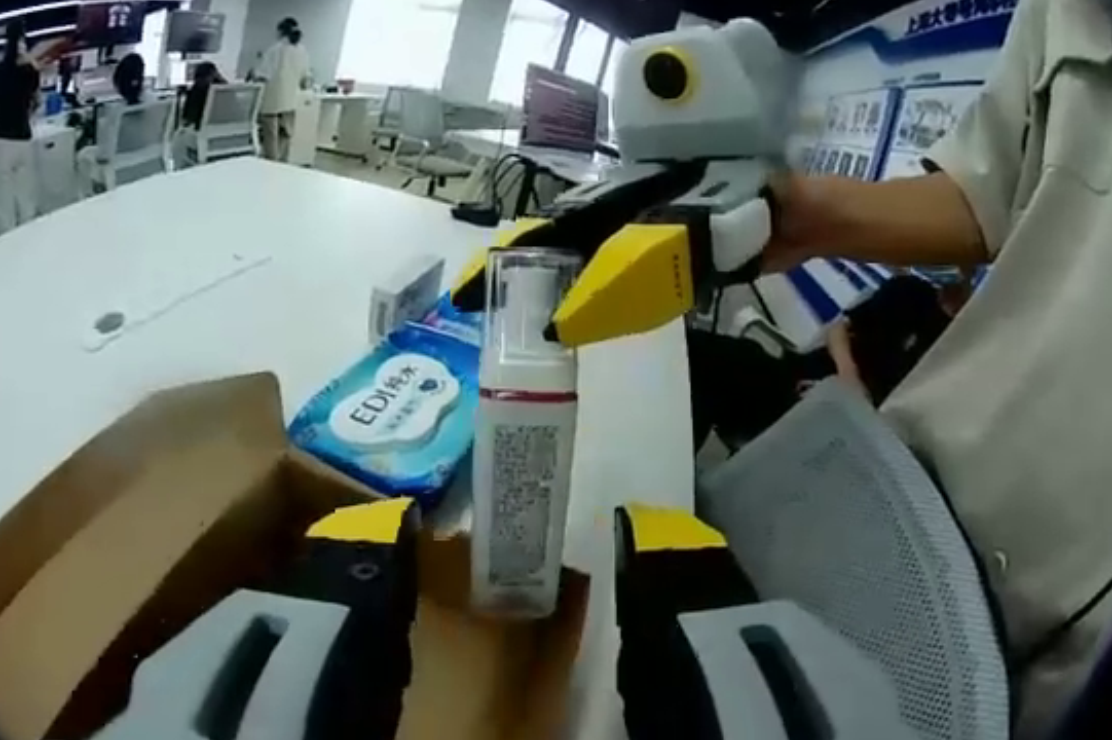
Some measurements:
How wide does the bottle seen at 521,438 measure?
26mm
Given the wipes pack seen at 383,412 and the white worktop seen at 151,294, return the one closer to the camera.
the wipes pack
